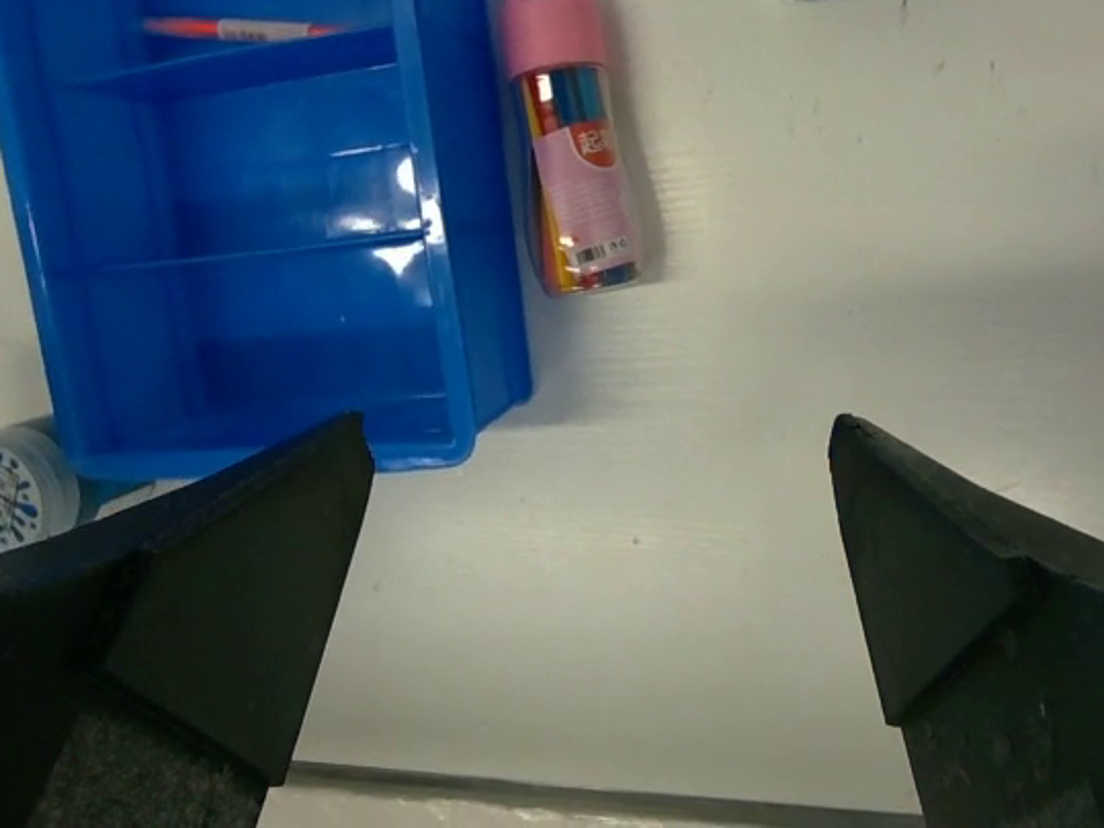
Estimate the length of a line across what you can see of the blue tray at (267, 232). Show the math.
Physical size ~ 20.6 cm
Edges: (8, 177), (498, 121)
Apparent size = sqrt((498 - 8)**2 + (177 - 121)**2) = 493 px
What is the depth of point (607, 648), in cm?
40.2
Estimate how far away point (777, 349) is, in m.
0.361
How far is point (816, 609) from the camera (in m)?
0.375
